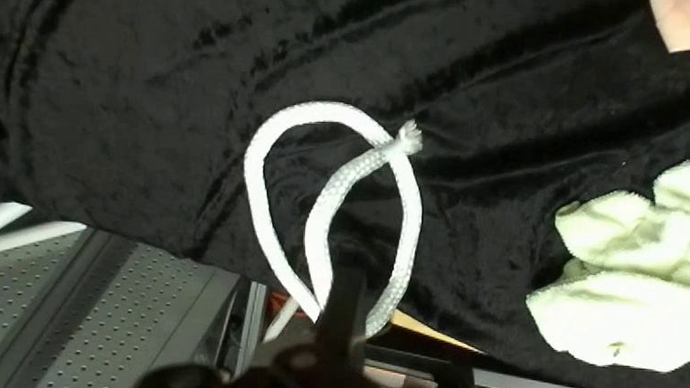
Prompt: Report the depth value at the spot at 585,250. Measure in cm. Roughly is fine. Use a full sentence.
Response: The camera is separated from the spot at 585,250 by 46 cm.

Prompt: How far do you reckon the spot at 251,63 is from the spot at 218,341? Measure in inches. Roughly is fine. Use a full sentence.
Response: The segment joining the spot at 251,63 and the spot at 218,341 has a length of 50 in.

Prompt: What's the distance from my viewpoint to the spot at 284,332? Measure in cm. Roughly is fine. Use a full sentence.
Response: From where the picture was taken, the spot at 284,332 is about 176 cm away.

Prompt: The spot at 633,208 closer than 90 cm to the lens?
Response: Yes

